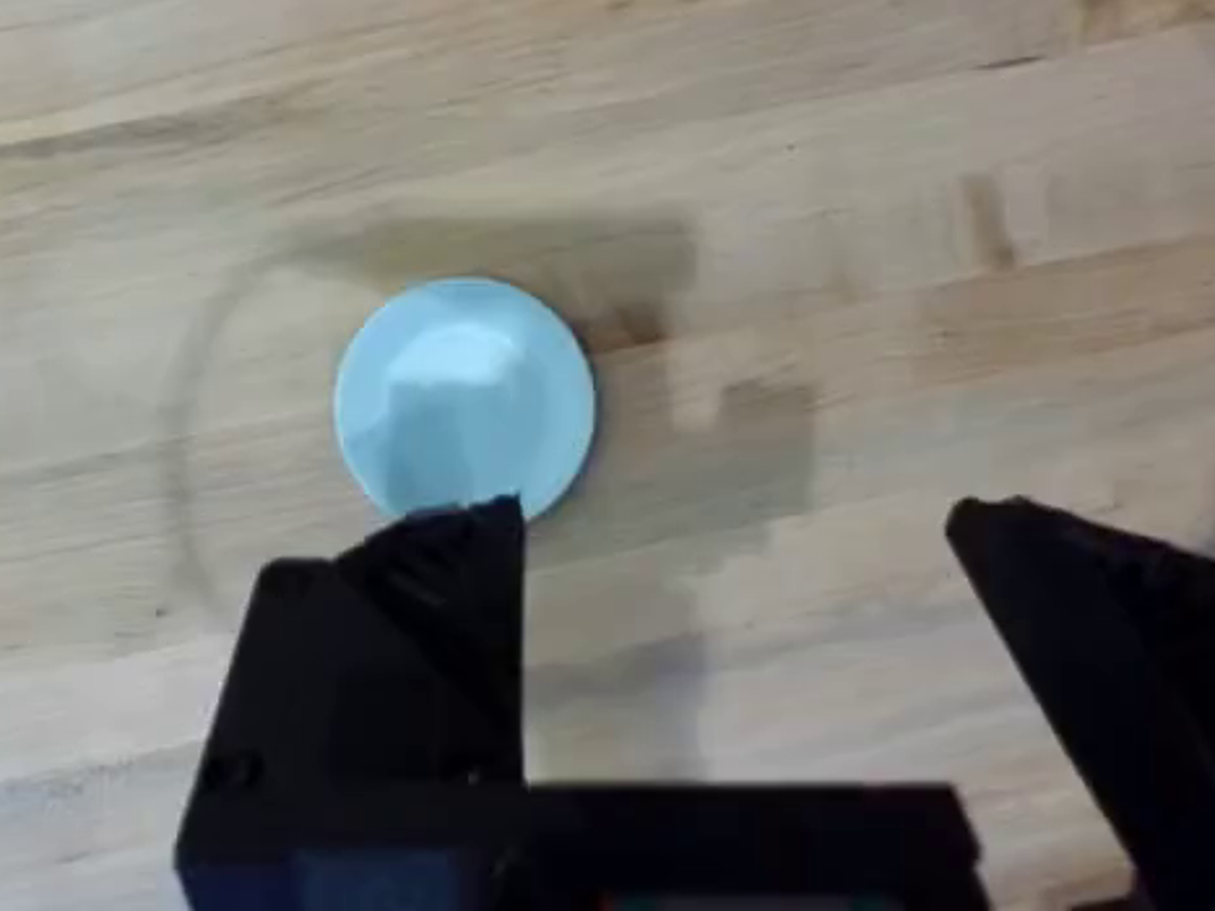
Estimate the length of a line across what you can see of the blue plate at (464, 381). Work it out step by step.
Real size ≈ 11.4 cm
Edges: (336, 398), (594, 398)
Size in pixels = 594 - 336 = 258 px
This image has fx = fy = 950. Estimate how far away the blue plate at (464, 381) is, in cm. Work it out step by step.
Distance from the camera = focal length × real size / size in pixels = 950 × 11.4 / 258 = 42.0 cm
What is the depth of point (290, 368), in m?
0.42
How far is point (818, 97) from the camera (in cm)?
42.0
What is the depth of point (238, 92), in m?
0.41
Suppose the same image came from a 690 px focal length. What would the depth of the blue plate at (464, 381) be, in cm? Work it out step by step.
Distance from the camera = focal length × real size / size in pixels = 690 × 11.4 / 258 = 30.5 cm
